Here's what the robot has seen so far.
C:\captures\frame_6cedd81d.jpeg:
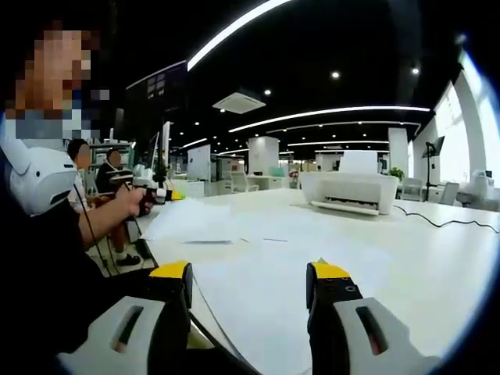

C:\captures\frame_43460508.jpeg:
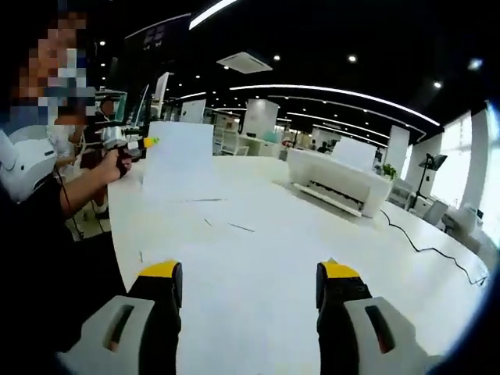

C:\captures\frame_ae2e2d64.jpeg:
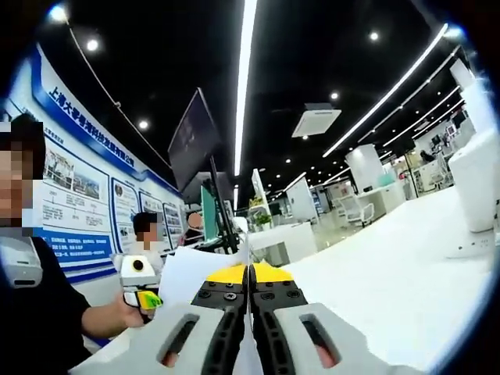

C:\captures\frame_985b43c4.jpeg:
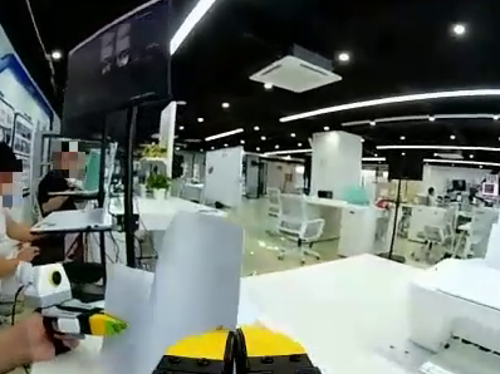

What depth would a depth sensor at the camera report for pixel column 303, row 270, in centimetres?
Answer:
Approx. 86 centimeters.
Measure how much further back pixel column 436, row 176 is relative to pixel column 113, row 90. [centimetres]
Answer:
Approx. 455 centimeters.
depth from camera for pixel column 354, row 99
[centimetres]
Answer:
Approx. 442 centimeters.
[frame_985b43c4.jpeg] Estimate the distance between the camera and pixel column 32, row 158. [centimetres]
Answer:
Approx. 326 centimeters.
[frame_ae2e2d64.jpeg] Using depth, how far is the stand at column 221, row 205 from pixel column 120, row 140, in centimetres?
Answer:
Approx. 237 centimeters.
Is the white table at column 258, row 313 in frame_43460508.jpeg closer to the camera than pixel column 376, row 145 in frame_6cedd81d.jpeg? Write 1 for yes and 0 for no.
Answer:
1
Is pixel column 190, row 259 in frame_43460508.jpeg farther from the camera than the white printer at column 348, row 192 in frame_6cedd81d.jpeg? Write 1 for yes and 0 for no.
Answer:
0
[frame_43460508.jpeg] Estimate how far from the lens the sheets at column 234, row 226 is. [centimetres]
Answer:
Approx. 31 centimeters.
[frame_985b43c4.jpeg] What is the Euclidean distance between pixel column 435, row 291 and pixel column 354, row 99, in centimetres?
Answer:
Approx. 475 centimeters.
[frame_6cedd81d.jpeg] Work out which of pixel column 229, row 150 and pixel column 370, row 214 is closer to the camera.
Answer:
Pixel column 370, row 214.
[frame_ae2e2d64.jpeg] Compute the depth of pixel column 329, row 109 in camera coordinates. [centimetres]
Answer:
Approx. 264 centimeters.
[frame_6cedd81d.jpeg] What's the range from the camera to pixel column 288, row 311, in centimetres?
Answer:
Approx. 14 centimeters.
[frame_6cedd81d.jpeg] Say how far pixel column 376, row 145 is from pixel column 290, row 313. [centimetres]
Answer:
Approx. 685 centimeters.
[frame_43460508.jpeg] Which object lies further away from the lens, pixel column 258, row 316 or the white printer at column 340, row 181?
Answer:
The white printer at column 340, row 181.
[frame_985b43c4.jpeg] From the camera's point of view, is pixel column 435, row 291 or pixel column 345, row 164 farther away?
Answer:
Pixel column 345, row 164.
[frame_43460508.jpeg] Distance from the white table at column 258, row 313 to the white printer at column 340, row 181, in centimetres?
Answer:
Approx. 53 centimeters.
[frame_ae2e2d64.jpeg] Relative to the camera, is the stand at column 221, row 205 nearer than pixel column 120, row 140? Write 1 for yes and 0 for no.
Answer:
1
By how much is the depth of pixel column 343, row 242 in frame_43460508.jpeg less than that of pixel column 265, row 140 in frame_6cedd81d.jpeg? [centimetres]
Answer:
496 centimeters.
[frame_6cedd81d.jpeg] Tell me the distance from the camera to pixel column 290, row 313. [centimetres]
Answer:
Approx. 13 centimeters.
